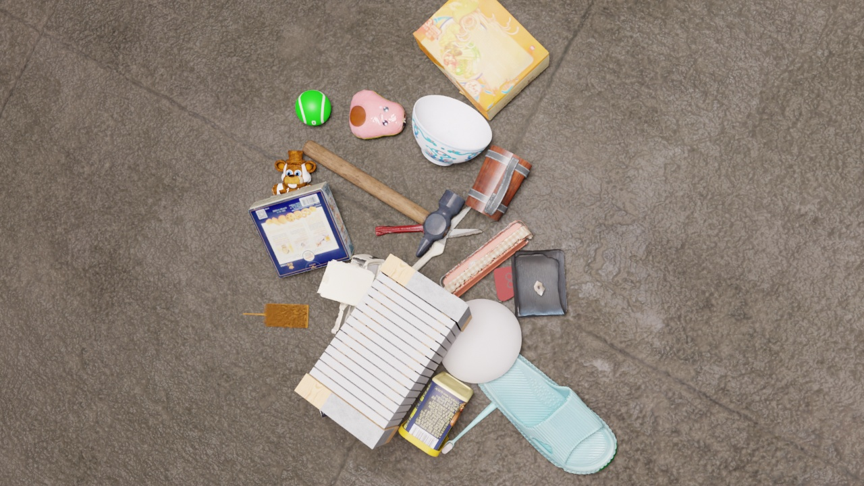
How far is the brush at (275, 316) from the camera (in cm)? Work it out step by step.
Edge pixels: (242, 314), (308, 316)
True size across the view ≈ 12.4 cm
Size in the image = sqrt((308 - 242)^2 + (316 - 314)^2) = 66 px
Focal length ≈ 620 px
Depth = focal length * true size / size in the image = 620 * 12.4 / 66 = 116.5 cm
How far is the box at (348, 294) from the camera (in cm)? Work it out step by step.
Edge pixels: (376, 256), (332, 333)
True size across the view ≈ 14.9 cm
Size in the image = sqrt((376 - 332)^2 + (333 - 256)^2) = 89 px
Depth = focal length * true size / size in the image = 620 * 14.9 / 89 = 103.8 cm
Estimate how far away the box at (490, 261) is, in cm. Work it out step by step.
Edge pixels: (446, 290), (527, 227)
True size across the view ≈ 17.9 cm
Size in the image = sqrt((527 - 446)^2 + (290 - 227)^2) = 103 px
Depth = focal length * true size / size in the image = 620 * 17.9 / 103 = 107.7 cm
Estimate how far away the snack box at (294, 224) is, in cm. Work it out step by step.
Edge pixels: (264, 244), (342, 218)
True size across the view ≈ 14.8 cm
Size in the image = sqrt((342 - 264)^2 + (244 - 218)^2) = 82 px
Depth = focal length * true size / size in the image = 620 * 14.8 / 82 = 111.9 cm
